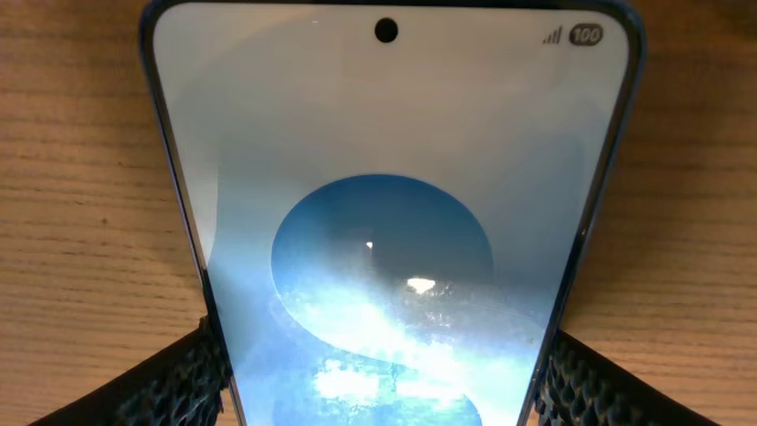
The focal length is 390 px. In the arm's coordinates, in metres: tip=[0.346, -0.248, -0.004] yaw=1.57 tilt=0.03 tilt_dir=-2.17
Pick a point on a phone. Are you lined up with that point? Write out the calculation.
Phone: at (390, 237)
Going straight down, the gripper lands at: (377, 349)
Gap right in the image: about 0.002 m
Gap up in the image: about 0.036 m
Image right, in the arm's axes = (cos(yaw), sin(yaw)) = (cos(1.57), sin(1.57)) = (0.001, 1.000)
Image up, in the arm's axes = (-sin(yaw), cos(yaw)) = (-1.000, 0.001)
Move = gap right * image right + gap up * image up = 0.002 * (0.001, 1.000) + 0.036 * (-1.000, 0.001) = (-0.036, 0.002) m
New position = tip + move = (0.346, -0.248) + (-0.036, 0.002) = (0.310, -0.246) m
Distance to move = sqrt((-0.036)^2 + 0.002^2) = 0.036 m
Lined up (within 0.02 m)? 0.036 >= 0.02, so no
